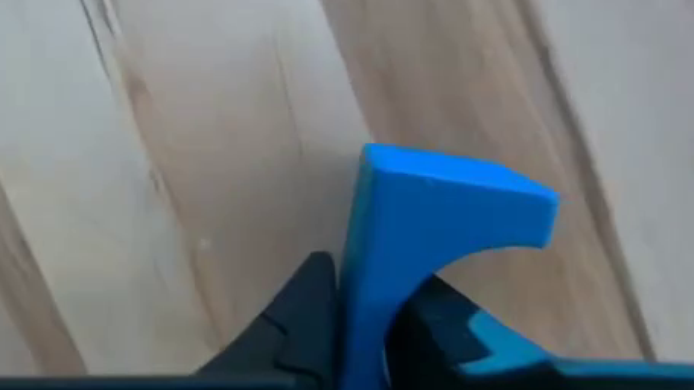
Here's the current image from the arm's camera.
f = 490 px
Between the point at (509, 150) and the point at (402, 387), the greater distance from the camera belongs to the point at (509, 150).
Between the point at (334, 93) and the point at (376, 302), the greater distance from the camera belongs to the point at (334, 93).
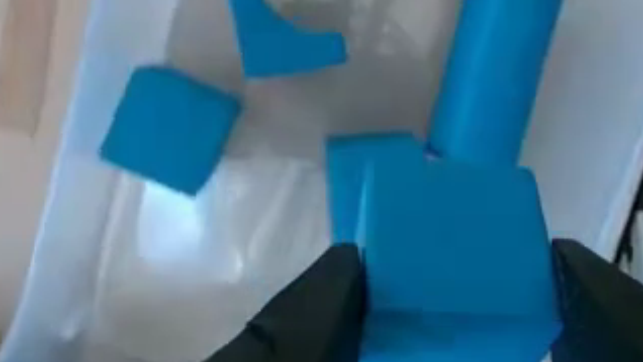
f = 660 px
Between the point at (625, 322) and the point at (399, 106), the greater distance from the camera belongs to the point at (399, 106).
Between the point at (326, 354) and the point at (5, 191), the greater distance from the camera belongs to the point at (5, 191).
